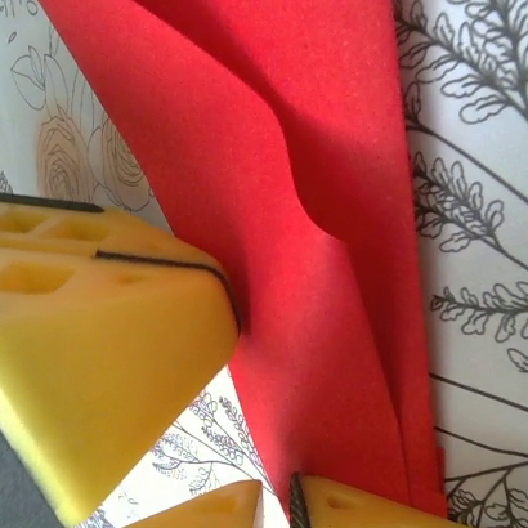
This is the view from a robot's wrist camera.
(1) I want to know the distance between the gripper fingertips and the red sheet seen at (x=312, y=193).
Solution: About 0.06 m.
